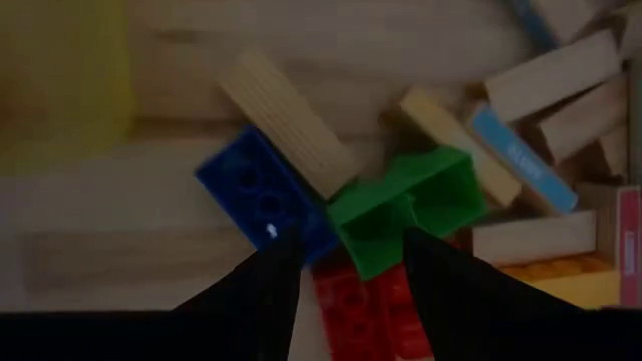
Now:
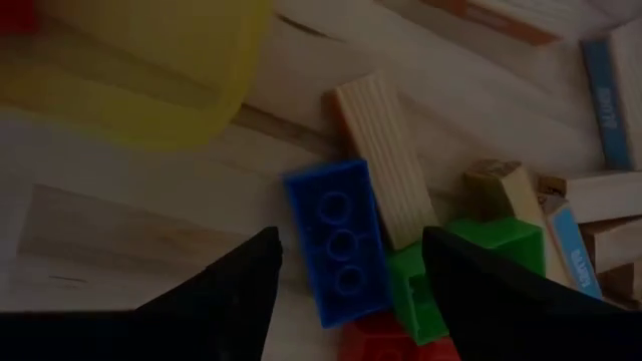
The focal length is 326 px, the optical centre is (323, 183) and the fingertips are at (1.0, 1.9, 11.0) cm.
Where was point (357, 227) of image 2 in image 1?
[274, 190]
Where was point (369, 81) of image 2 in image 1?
[242, 60]
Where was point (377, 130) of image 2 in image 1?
[268, 100]
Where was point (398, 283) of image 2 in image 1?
[334, 230]
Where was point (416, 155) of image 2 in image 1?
[315, 110]
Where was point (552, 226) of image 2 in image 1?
[473, 132]
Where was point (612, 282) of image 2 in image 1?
[587, 163]
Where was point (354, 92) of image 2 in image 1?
[235, 74]
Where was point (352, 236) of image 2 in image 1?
[274, 197]
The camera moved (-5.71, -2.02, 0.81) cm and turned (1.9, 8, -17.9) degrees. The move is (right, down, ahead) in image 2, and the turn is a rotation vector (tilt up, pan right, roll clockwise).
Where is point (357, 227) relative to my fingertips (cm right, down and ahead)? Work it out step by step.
Same point in image 1: (274, 190)
Lens distortion: small
Corrected for the turn = (274, 190) rotated by (-1.9, -8, 17.9) degrees = (225, 178)
Disparity in x = 225 - 357 = -132 px
Pixels from centre = 225 - 323 = -98 px
Depth = (focal length * move right - pixels from centre * move ahead) / disparity = (326 * (-5.71) - (-98) * 0.81) / (-132) = (-1861.46 - (-79.38)) / (-132) = -1782.08 / (-132) = 13.5 cm
Right of the camera = (x - centre x) * depth / focal length = (357 - 323) * 13.5 / 326 = 1.4 cm
Down from the camera = (y - centre y) * depth / focal length = (227 - 183) * 13.5 / 326 = 1.8 cm
From the fingertips = (right, down, depth) - fingertips = (1.4, 1.8, 13.5) - (1.0, 1.9, 11.0) = (0.4, -0.1, 2.5) cm
Would the fingertips close on that exact spot? no
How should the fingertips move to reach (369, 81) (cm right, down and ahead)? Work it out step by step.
Same point in image 1: (242, 60)
Lens distortion: small
Corrected for the turn = (242, 60) rotated by (-1.9, -8, 17.9) degrees = (236, 41)
Disparity in x = 236 - 369 = -133 px
Pixels from centre = 236 - 323 = -87 px
Depth = (focal length * move right - pixels from centre * move ahead) / disparity = (326 * (-5.71) - (-87) * 0.81) / (-133) = (-1861.46 - (-70.47)) / (-133) = -1790.99 / (-133) = 13.5 cm
Right of the camera = (x - centre x) * depth / focal length = (369 - 323) * 13.5 / 326 = 1.9 cm
Down from the camera = (y - centre y) * depth / focal length = (81 - 183) * 13.5 / 326 = -4.2 cm
From the fingertips = (right, down, depth) - fingertips = (1.9, -4.2, 13.5) - (1.0, 1.9, 11.0) = (0.9, -6.1, 2.5) cm
Would the fingertips close on that exact spot? no
